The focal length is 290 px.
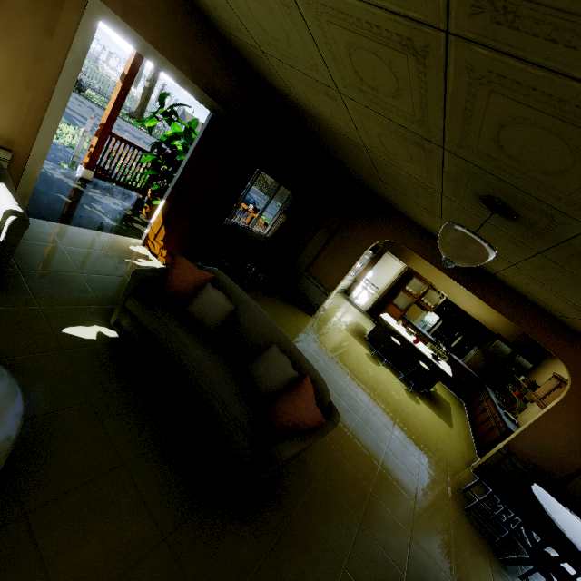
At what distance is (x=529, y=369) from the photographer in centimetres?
836

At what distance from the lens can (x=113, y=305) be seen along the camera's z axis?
9.65ft

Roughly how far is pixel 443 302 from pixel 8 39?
10.8 meters

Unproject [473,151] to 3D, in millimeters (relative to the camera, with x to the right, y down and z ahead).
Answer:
(1144, -872, 1817)

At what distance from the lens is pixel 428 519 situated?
327cm

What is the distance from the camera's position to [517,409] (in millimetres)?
7113

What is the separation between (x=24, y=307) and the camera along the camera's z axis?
2309mm

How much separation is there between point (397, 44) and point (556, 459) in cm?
625

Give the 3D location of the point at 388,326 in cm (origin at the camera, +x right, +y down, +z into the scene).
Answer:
(251, 91, 741)

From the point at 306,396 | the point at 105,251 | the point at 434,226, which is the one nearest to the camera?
the point at 306,396

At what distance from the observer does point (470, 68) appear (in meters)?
1.24

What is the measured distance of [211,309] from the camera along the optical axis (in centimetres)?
265

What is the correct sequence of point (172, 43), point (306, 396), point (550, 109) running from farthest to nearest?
point (172, 43) > point (306, 396) > point (550, 109)

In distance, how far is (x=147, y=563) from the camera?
1.54 metres

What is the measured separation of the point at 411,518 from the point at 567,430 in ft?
11.1

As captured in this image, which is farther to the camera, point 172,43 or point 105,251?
point 105,251

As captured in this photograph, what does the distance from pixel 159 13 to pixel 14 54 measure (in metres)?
1.31

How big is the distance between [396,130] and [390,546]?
11.8 ft

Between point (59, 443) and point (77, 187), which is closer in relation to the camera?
point (59, 443)

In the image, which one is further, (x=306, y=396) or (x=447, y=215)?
(x=447, y=215)

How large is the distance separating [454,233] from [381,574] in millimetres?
2790

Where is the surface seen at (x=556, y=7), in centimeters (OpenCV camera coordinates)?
(76, -81, 83)

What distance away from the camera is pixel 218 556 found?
5.77 ft
